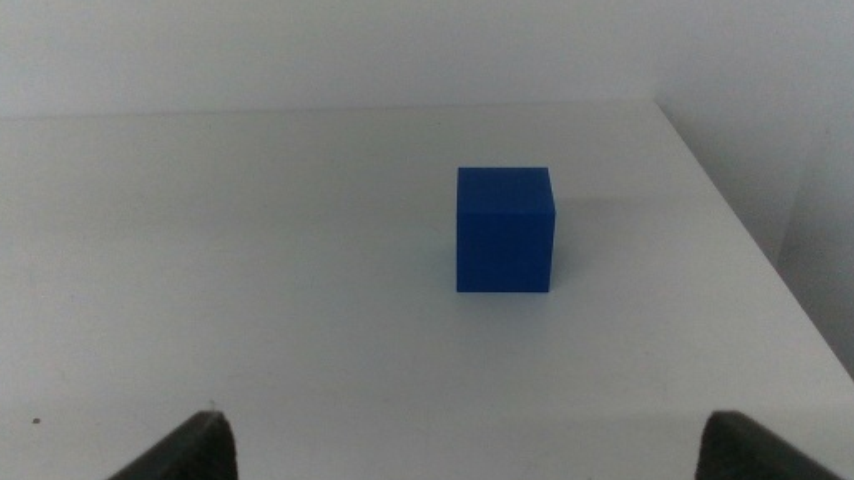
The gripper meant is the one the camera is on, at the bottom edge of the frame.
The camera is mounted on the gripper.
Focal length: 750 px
The gap from the gripper tips to the blue cube at (505,208) is around 26.0 cm.
